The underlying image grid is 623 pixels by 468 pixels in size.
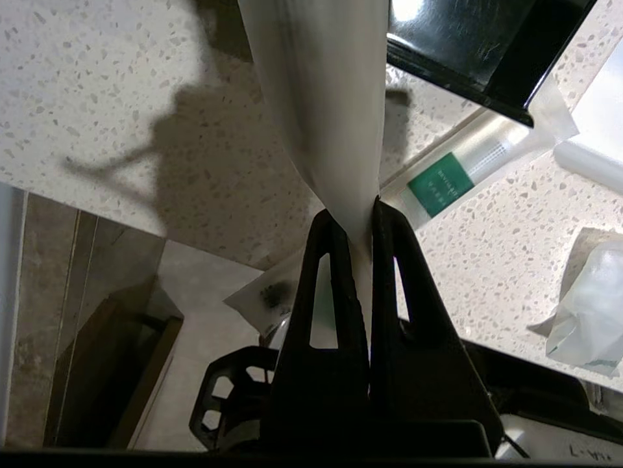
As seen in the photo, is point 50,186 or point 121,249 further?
point 121,249

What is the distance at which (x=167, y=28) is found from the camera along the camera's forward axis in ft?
0.672

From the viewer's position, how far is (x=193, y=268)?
1296mm

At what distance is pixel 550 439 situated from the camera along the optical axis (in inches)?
16.99

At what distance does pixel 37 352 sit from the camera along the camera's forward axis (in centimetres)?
62.7

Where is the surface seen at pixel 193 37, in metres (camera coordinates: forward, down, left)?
(0.206, -0.095, 0.057)

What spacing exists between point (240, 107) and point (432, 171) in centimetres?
10.5

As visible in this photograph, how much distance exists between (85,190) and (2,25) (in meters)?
0.086

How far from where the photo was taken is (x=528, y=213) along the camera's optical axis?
24.1 cm

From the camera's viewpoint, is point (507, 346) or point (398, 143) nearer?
point (398, 143)

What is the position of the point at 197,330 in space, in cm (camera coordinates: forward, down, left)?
(141.0, 31.9, 37.8)

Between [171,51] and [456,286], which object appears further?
[456,286]

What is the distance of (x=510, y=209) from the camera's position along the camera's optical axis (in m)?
0.241

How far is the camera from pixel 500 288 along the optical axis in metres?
0.266

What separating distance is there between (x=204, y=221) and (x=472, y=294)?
0.568 feet

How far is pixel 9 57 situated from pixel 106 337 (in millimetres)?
870

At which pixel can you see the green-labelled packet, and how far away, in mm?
(459, 175), 219 mm

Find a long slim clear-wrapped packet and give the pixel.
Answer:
(323, 97)

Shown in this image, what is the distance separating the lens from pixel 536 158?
0.744 ft
